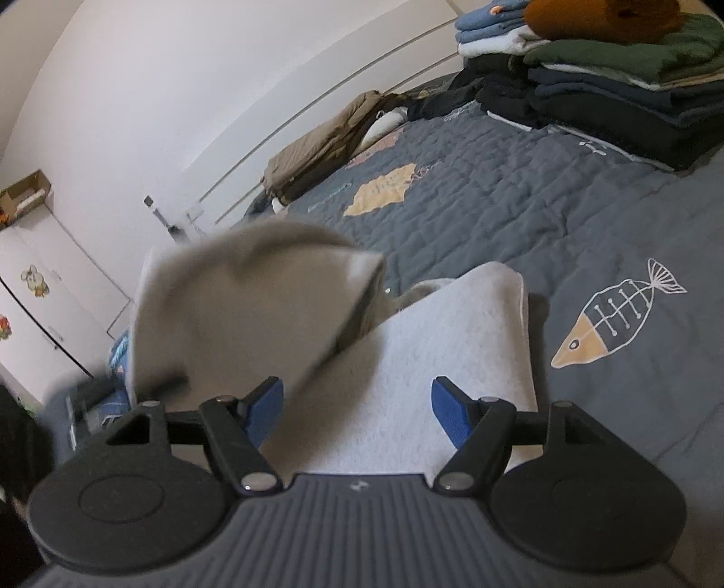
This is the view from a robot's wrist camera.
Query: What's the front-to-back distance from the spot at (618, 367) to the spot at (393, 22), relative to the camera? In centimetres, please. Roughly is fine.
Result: 99 centimeters behind.
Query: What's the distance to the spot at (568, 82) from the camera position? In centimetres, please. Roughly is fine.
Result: Somewhere near 34 centimeters.
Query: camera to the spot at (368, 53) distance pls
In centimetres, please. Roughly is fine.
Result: Close to 127 centimeters.
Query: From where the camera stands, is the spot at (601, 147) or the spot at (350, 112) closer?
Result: Closer: the spot at (601, 147)
